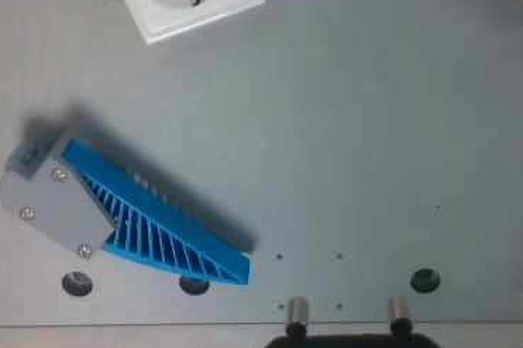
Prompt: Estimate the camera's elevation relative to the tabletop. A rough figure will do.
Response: 435 millimetres

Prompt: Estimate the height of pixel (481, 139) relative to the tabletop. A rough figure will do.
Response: 0 millimetres

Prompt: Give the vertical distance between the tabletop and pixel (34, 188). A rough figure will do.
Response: 42 millimetres

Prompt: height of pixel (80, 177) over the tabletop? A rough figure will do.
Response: 38 millimetres

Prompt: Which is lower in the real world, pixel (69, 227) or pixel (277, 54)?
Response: pixel (277, 54)

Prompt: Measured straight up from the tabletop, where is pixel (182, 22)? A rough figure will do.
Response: 50 millimetres

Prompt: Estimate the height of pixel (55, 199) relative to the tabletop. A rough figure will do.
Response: 42 millimetres

